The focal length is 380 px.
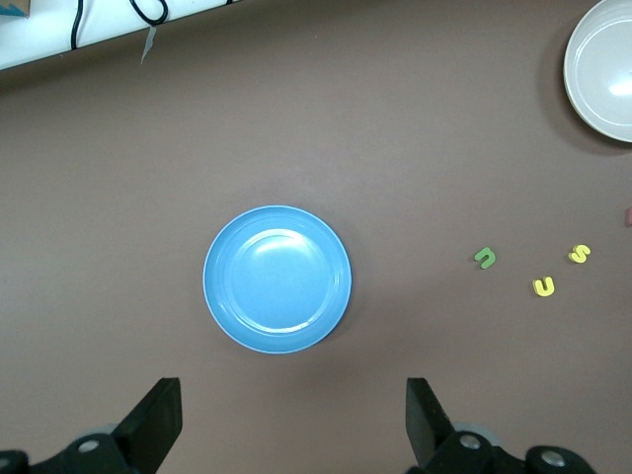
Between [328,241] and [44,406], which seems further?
[44,406]

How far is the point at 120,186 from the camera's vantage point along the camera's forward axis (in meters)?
0.539

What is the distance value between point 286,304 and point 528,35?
489 mm

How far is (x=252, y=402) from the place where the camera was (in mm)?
536

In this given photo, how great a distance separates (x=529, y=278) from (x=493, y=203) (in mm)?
114

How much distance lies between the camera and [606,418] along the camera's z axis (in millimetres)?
515

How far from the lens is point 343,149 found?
0.525m

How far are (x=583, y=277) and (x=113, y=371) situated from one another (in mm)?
668

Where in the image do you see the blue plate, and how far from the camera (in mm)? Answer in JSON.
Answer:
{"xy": [276, 278], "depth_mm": 525}

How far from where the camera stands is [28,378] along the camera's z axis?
550 millimetres

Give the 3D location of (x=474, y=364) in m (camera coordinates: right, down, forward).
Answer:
(0.213, 0.169, 0.522)

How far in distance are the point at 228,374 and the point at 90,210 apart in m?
0.305

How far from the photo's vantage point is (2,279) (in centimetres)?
54.9

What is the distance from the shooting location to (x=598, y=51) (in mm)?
491

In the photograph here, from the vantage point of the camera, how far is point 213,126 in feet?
1.744

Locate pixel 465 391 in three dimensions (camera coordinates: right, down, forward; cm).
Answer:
(20.1, 20.6, 52.3)
